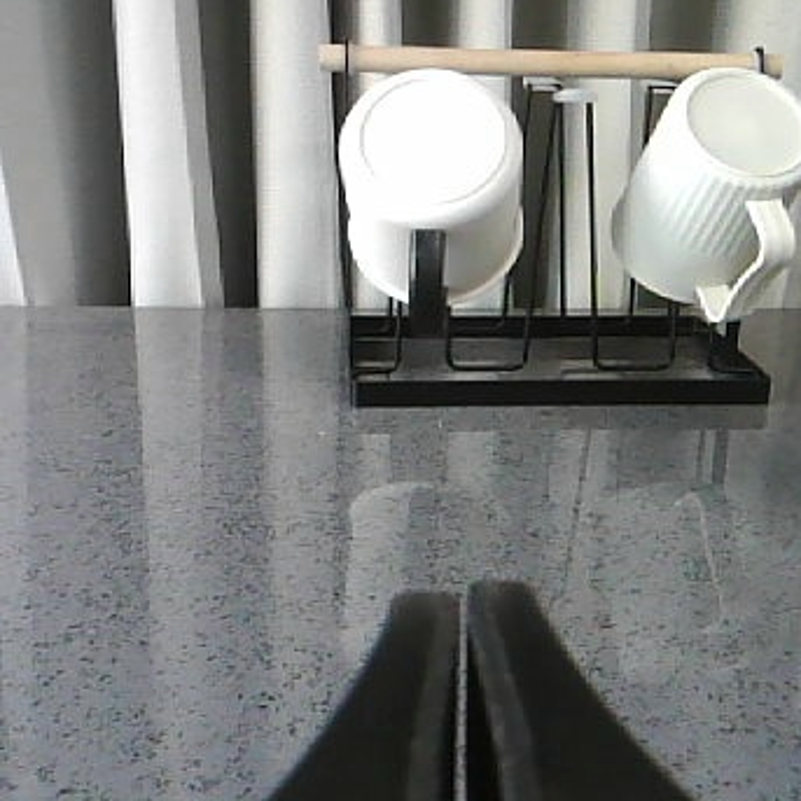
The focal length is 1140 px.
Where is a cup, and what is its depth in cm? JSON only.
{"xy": [701, 223], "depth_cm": 55.1}
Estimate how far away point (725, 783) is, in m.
0.314
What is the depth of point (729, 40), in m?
0.755
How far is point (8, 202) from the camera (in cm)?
71.7
